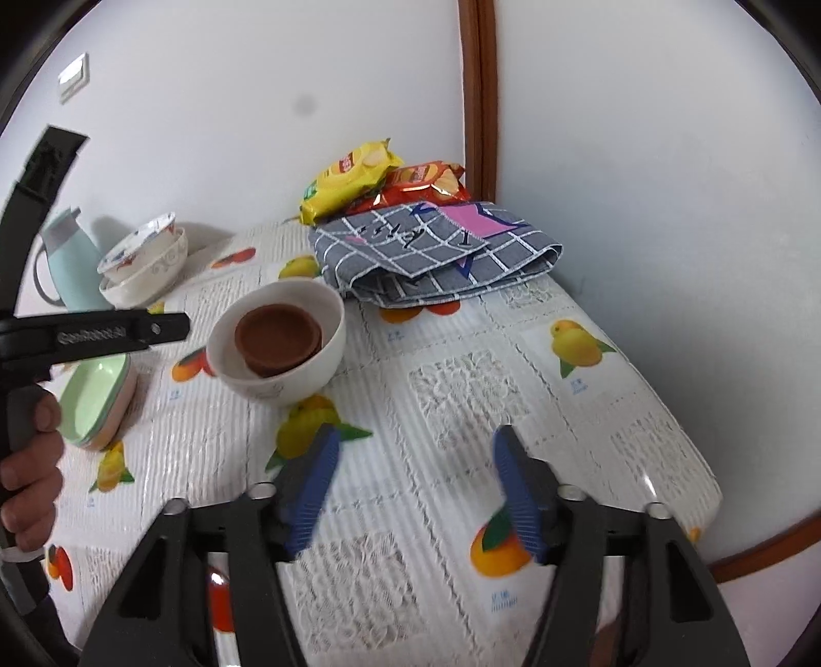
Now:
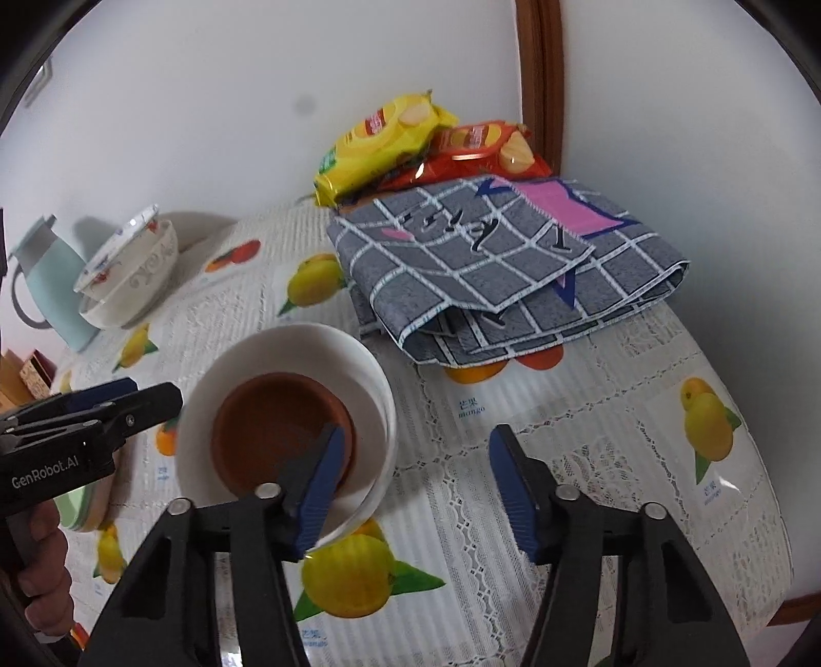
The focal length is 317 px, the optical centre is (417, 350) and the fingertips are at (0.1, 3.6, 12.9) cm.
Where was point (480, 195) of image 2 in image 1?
[413, 214]
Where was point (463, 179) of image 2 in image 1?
[404, 204]
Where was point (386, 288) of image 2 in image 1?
[344, 261]
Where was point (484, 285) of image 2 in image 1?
[406, 264]
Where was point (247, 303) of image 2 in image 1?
[247, 286]
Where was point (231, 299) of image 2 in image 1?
[235, 284]
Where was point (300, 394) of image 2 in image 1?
[290, 318]
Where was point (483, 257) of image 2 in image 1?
[409, 251]
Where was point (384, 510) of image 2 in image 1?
[335, 384]
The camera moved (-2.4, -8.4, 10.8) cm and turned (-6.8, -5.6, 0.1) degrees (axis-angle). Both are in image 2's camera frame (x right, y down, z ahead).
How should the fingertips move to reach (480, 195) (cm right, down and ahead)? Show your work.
Same point in image 1: (413, 214)
Lens distortion: too large to triangulate
Estimated depth ≈ 24.8 cm
Right of the camera ≈ 5.5 cm
Down from the camera ≈ -13.4 cm
Offset = (right, down, depth) - fingertips = (5.5, -13.4, 24.8) - (0.1, 3.6, 12.9) = (5.4, -17.0, 11.9) cm
Would the fingertips close on that exact spot? no
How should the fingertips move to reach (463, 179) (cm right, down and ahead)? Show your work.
Same point in image 1: (404, 204)
Lens distortion: too large to triangulate
Estimated depth ≈ 26.6 cm
Right of the camera ≈ 4.4 cm
Down from the camera ≈ -16.1 cm
Offset = (right, down, depth) - fingertips = (4.4, -16.1, 26.6) - (0.1, 3.6, 12.9) = (4.3, -19.7, 13.7) cm
Would the fingertips close on that exact spot? no
